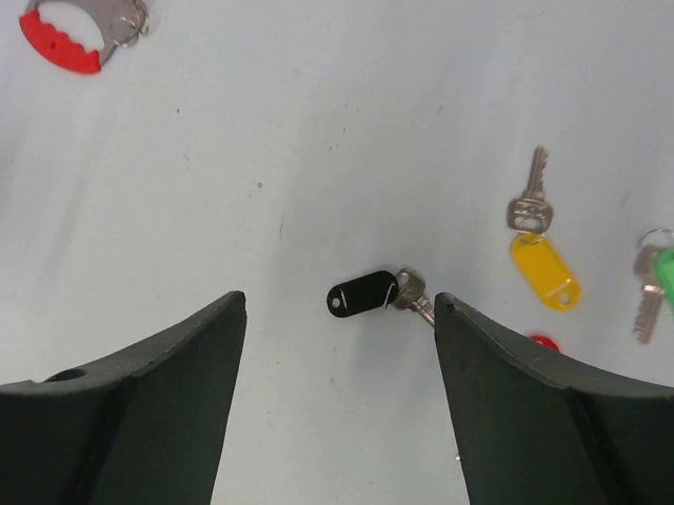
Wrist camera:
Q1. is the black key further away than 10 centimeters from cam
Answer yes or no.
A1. Yes.

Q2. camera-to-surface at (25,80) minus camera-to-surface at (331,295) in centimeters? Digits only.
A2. 10.8

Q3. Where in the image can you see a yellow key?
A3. (542,264)

